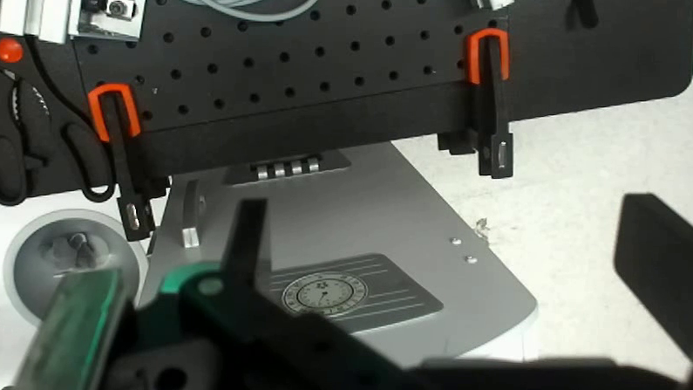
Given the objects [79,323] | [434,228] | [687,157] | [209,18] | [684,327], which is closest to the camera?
[79,323]

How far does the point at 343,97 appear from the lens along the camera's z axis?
47.8 cm

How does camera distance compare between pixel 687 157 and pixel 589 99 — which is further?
pixel 687 157

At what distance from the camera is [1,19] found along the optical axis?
0.396 m

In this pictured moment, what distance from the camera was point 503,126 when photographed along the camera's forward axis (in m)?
0.480

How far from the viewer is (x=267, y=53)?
0.459 m

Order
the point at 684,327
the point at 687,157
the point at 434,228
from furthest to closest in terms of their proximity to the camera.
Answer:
1. the point at 687,157
2. the point at 434,228
3. the point at 684,327

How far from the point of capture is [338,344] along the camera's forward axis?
0.094 m

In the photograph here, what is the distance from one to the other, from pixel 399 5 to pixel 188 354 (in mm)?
391

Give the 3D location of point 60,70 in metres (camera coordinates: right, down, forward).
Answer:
(-0.201, -0.088, 0.441)

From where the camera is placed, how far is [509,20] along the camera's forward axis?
0.483 metres

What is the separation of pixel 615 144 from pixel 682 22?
94.2 cm

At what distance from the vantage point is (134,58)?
0.446m

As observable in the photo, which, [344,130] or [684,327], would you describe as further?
[344,130]

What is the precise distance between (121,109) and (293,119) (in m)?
0.124

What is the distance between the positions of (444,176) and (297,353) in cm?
127.3

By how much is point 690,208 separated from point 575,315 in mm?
354

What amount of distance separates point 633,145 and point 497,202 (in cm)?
32.4

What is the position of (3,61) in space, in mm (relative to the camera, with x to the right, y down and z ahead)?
(-233, -91, 427)

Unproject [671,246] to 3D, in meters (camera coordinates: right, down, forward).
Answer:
(0.070, 0.011, 0.139)

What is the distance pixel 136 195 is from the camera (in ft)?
1.517

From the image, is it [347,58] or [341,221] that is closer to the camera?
[347,58]

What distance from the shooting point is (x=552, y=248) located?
4.780ft
